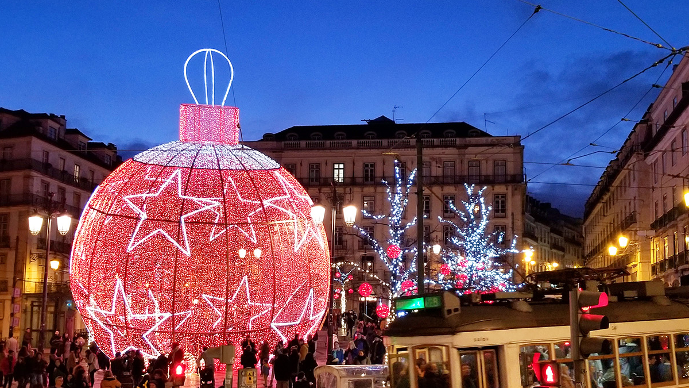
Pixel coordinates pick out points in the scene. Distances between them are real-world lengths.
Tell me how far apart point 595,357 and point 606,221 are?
61194 millimetres

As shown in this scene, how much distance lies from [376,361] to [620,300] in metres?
12.1

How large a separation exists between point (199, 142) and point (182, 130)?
2.14 feet

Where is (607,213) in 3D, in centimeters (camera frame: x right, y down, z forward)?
(2228, 165, 6927)

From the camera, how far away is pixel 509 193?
227ft

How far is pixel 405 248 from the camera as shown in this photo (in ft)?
138

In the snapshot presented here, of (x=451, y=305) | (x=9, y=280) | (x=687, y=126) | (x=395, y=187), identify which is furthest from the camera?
(x=395, y=187)

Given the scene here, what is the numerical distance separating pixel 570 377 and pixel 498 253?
48855 millimetres

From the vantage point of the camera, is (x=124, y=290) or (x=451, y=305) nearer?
(x=451, y=305)

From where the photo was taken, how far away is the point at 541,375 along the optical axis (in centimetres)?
930

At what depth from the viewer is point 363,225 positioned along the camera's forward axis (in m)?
68.9

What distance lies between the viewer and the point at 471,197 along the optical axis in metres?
66.1

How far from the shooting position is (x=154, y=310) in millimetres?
22824

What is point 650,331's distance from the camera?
12477 millimetres

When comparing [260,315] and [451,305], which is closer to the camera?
[451,305]

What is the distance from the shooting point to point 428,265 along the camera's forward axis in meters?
48.8

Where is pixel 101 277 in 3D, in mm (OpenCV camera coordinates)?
(-6664, 2312, 22850)

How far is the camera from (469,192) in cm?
4801

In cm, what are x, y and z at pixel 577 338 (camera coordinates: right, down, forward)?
(263, 163, 918)

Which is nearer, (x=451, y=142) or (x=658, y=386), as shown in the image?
(x=658, y=386)

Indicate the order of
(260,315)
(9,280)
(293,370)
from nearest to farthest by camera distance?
(293,370) < (260,315) < (9,280)

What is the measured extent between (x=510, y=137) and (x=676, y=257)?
27965 millimetres

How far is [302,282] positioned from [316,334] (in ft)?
34.6
